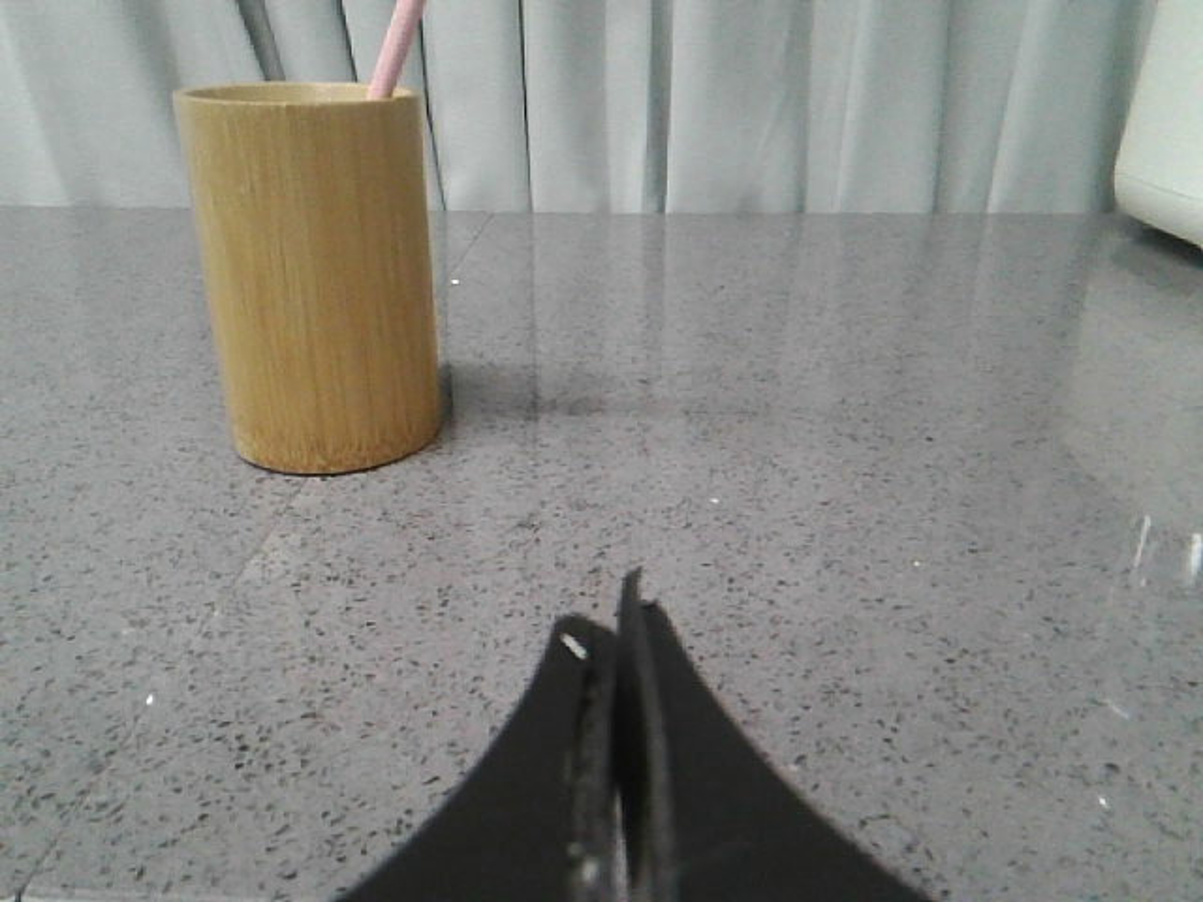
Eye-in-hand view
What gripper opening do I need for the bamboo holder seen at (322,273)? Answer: approximately 7.8 centimetres
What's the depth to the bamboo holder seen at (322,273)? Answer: approximately 31.2 centimetres
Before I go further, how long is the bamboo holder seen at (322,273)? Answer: approximately 14.9 centimetres
